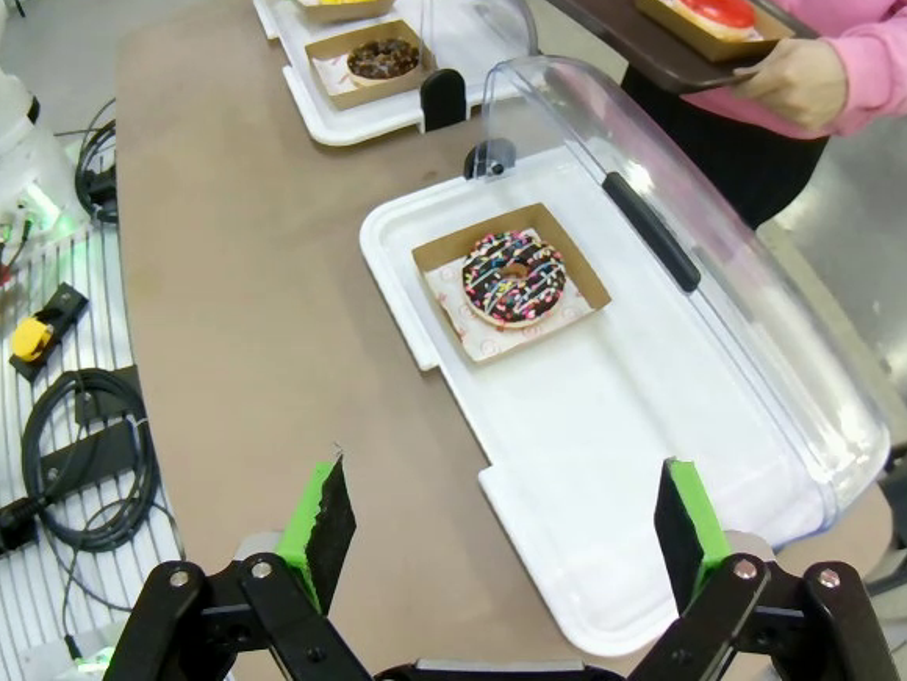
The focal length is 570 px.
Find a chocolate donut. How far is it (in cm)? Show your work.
Location: (513, 273)
Endpoints: (462, 279), (565, 279)
Size in pixels = 565 - 462 = 103 px
Actual size ≈ 9.2 cm
Distance from the camera = focal length * actual size / size in pixels = 570 * 9.2 / 103 = 50.9 cm
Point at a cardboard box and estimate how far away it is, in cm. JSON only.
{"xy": [326, 54], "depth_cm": 68.7}
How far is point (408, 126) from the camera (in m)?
0.65
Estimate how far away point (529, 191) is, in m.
0.59
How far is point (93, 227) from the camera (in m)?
0.73
